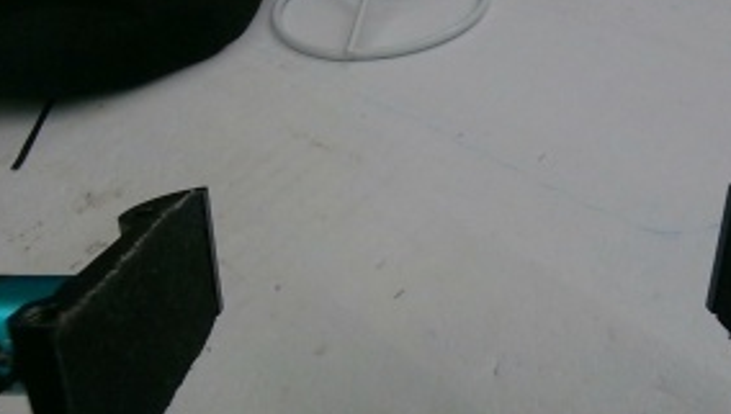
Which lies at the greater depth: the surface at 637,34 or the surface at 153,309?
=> The surface at 637,34 is further.
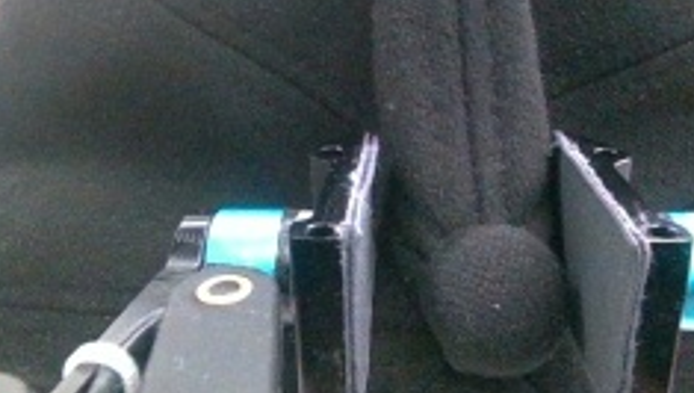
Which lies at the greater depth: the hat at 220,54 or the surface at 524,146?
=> The hat at 220,54 is further.
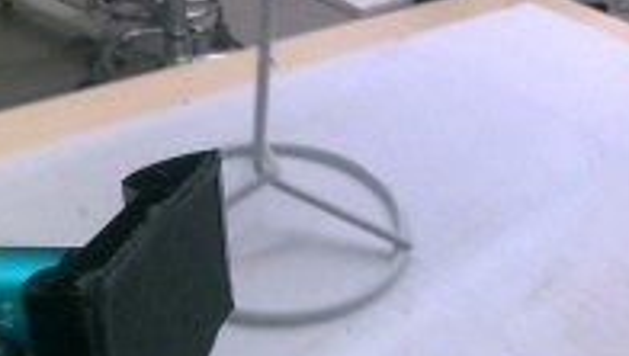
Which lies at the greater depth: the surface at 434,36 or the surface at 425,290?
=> The surface at 434,36 is further.
